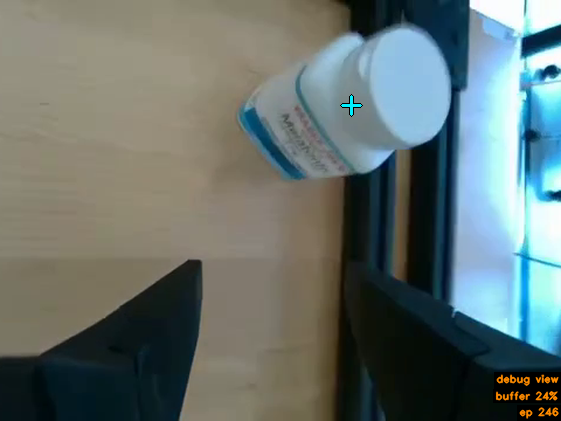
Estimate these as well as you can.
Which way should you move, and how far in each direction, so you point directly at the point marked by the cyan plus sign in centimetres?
2.4 centimetres to the right, 4.4 centimetres up

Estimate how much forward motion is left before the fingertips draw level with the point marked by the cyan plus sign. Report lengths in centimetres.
3.7 centimetres

